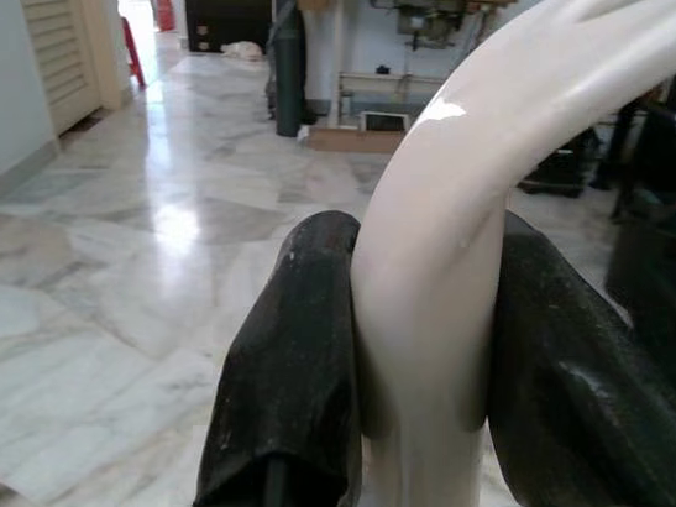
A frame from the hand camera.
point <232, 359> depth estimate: 6.4 cm.
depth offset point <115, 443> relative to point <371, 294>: 89.8 cm.
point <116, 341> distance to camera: 118.3 cm.
